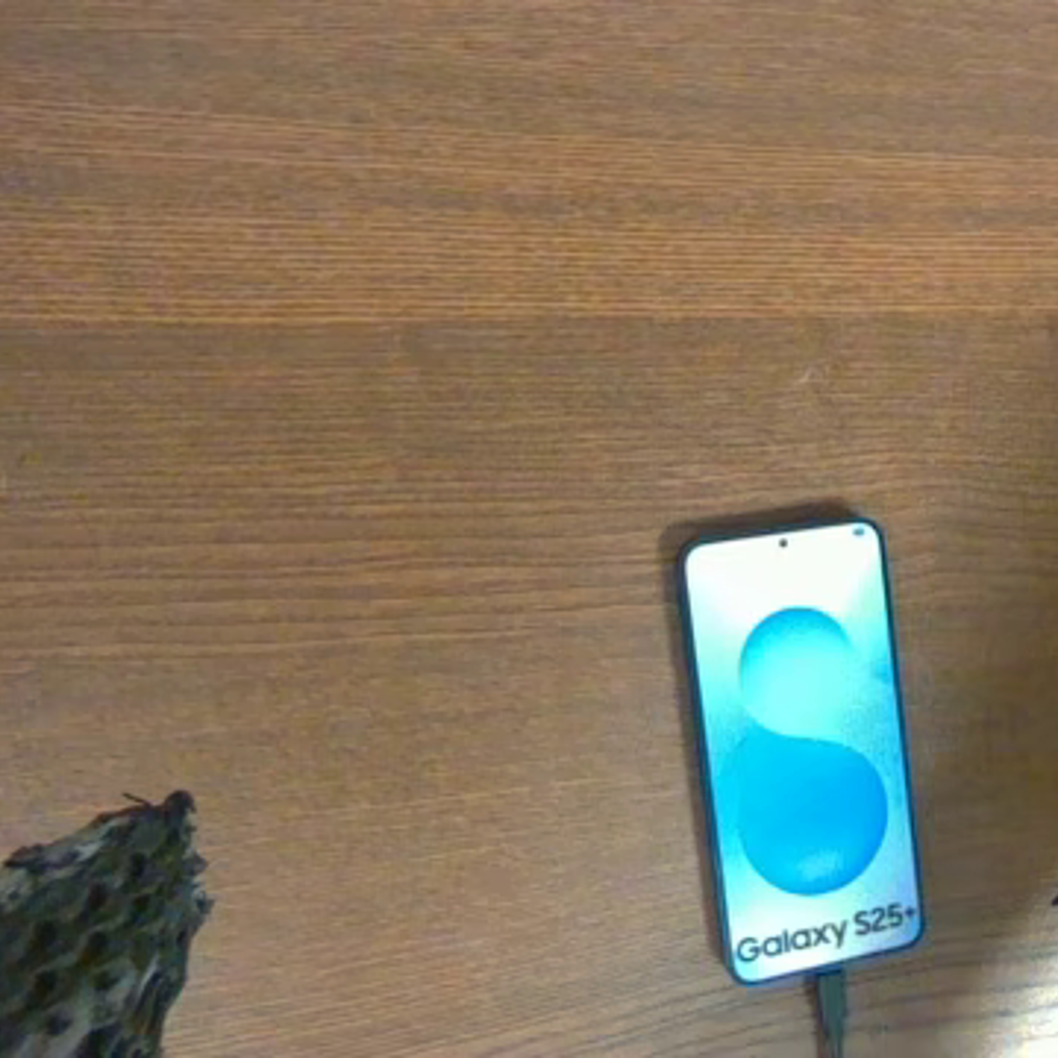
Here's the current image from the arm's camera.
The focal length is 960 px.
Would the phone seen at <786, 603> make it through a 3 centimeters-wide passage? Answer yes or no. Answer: No
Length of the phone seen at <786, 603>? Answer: around 15.6 centimeters
